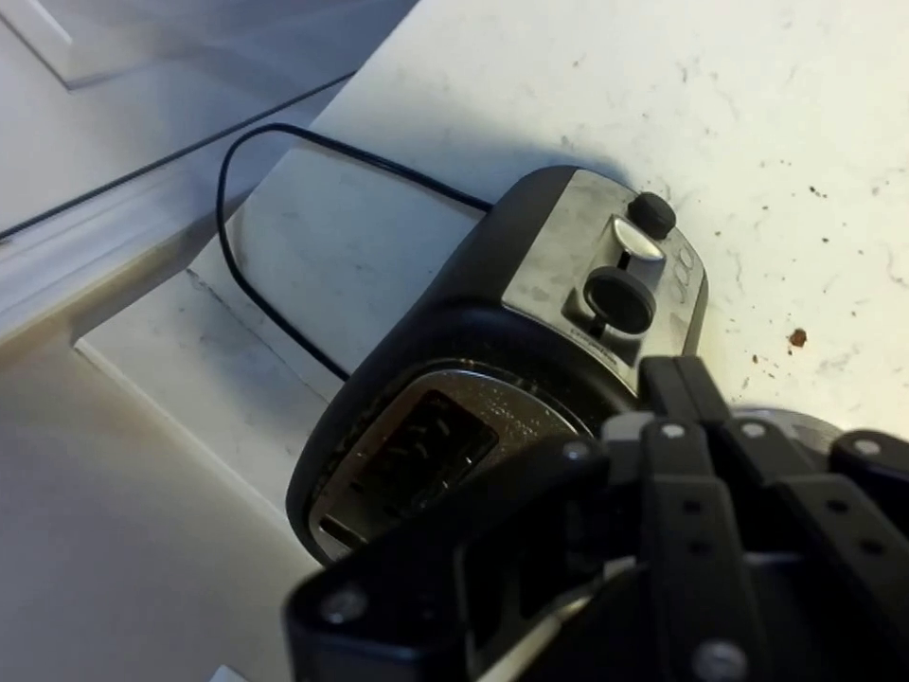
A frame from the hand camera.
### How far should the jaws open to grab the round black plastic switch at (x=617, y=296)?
about 2.4 cm

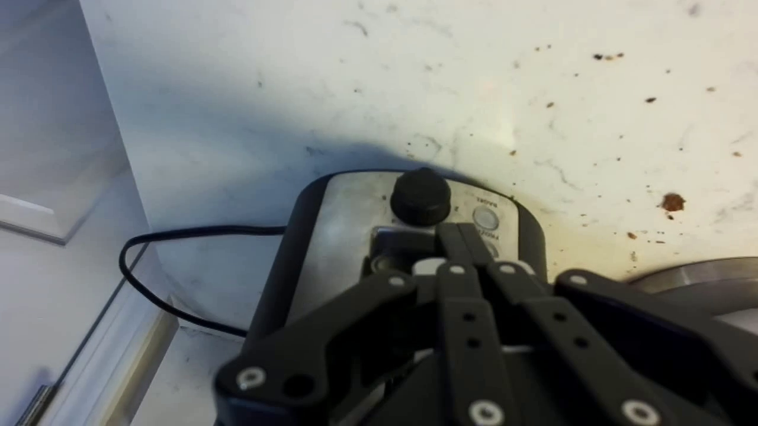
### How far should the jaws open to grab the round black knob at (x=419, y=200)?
about 2.8 cm

